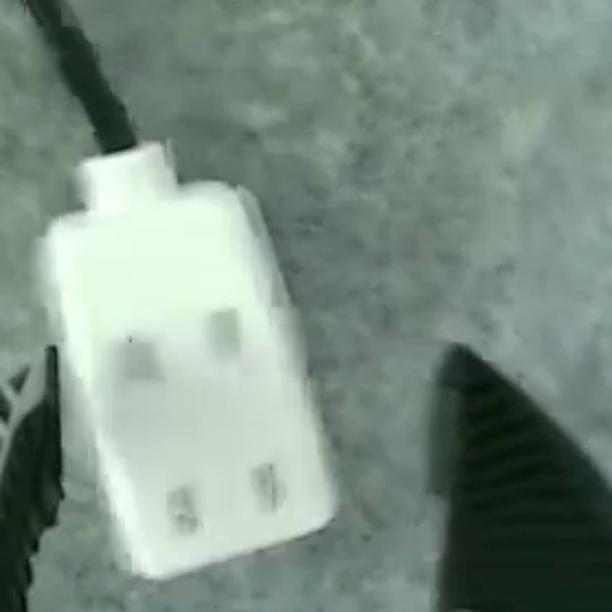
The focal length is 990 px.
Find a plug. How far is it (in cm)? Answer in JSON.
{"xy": [189, 400], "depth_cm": 12.8}
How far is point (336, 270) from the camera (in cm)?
15.3
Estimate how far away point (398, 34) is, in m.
0.148
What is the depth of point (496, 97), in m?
0.151
